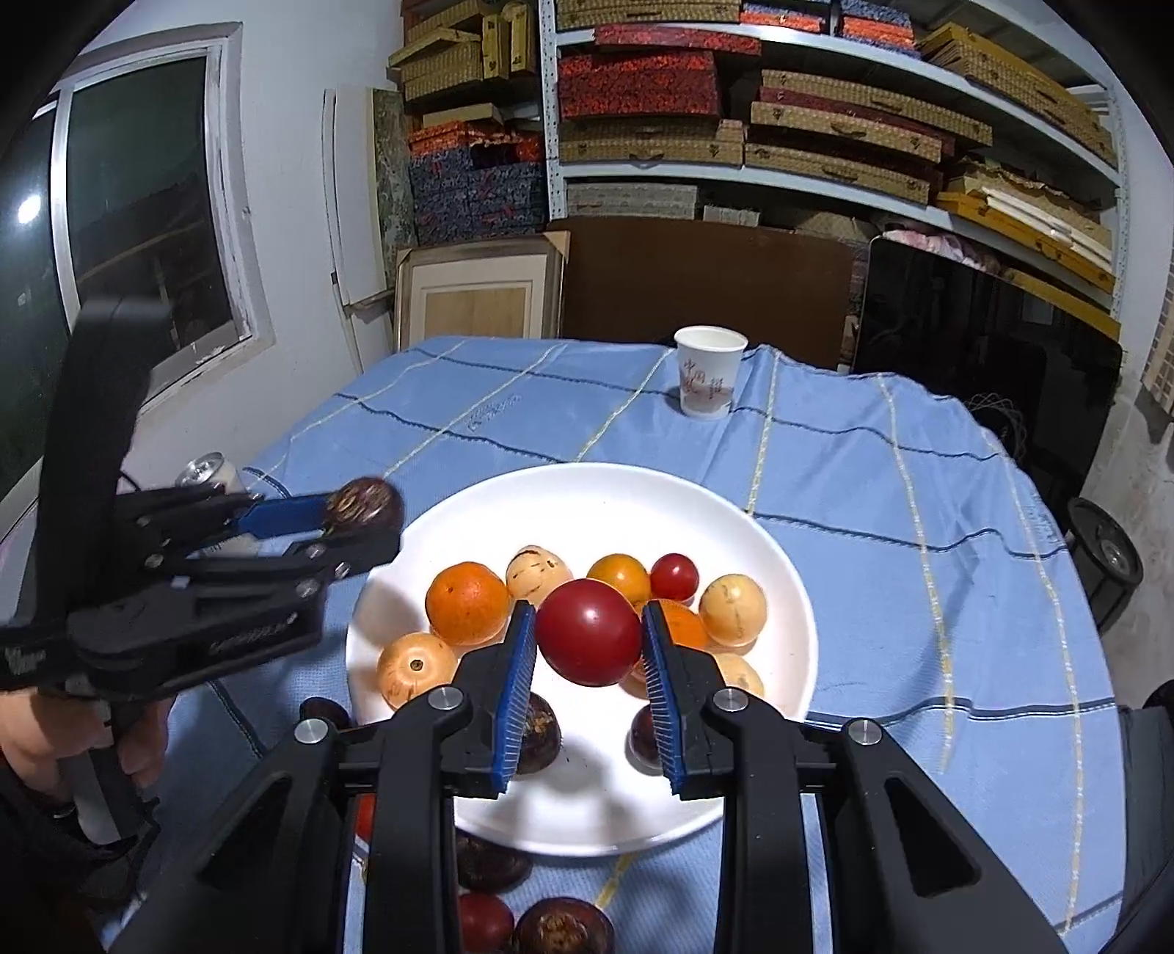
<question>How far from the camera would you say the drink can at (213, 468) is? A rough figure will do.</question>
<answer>approx. 27 centimetres</answer>
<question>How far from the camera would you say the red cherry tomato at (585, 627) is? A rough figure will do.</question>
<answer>approx. 11 centimetres</answer>
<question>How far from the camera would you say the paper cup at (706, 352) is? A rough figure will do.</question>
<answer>approx. 41 centimetres</answer>
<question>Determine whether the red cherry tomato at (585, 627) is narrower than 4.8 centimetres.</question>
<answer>yes</answer>
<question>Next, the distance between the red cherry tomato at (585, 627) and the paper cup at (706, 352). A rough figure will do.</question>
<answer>approx. 36 centimetres</answer>
